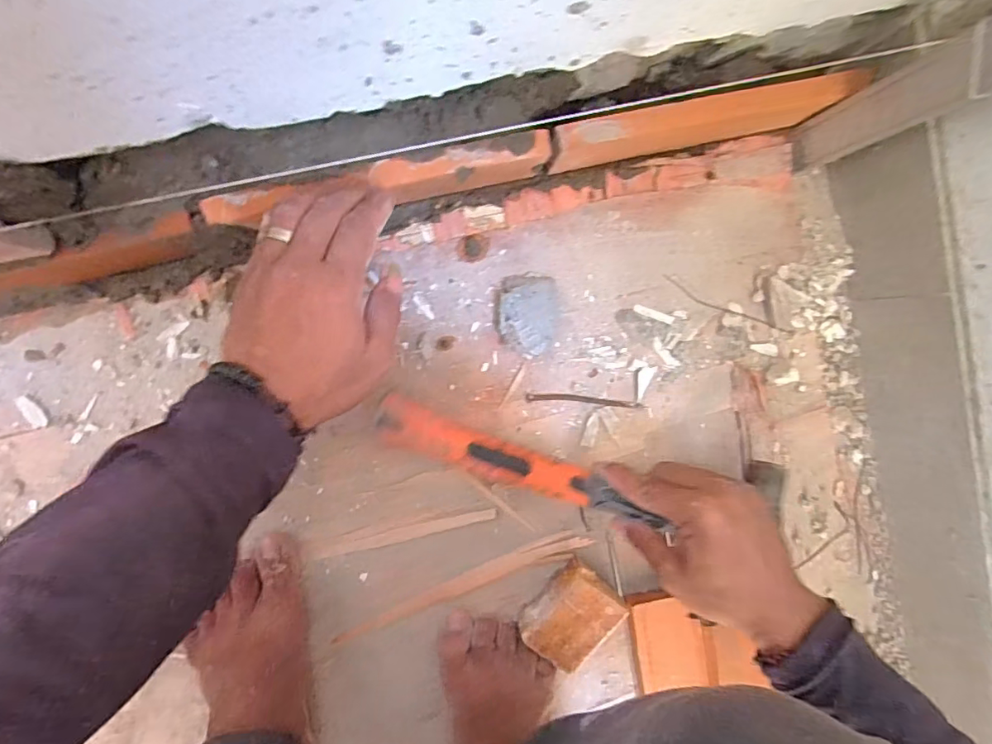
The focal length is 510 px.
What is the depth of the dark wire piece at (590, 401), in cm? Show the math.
Edge pixels: (525, 396), (639, 403)
Real size: about 9.5 cm
Apparent size = sqrt((639 - 525)^2 + (403 - 396)^2) = 114 px
Distance = focal length * real size / apparent size = 510 * 9.5 / 114 = 42.5 cm
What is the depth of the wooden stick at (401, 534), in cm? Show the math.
Edge pixels: (308, 552), (496, 514)
Real size: about 15.5 cm
Apparent size = sqrt((496 - 308)^2 + (552 - 514)^2) = 192 px
Distance = focal length * real size / apparent size = 510 * 15.5 / 192 = 41.2 cm
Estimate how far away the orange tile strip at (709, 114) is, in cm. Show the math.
Edge pixels: (555, 147), (867, 85)
Real size: about 23.2 cm
Apparent size = sqrt((867 - 555)^2 + (147 - 85)^2) = 318 px
Distance = focal length * real size / apparent size = 510 * 23.2 / 318 = 37.2 cm
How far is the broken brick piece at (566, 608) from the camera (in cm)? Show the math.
Edge pixels: (602, 579), (536, 654)
Real size: about 8.2 cm
Apparent size = sqrt((602 - 536)^2 + (654 - 579)^2) = 100 px
Distance = focal length * real size / apparent size = 510 * 8.2 / 100 = 41.8 cm
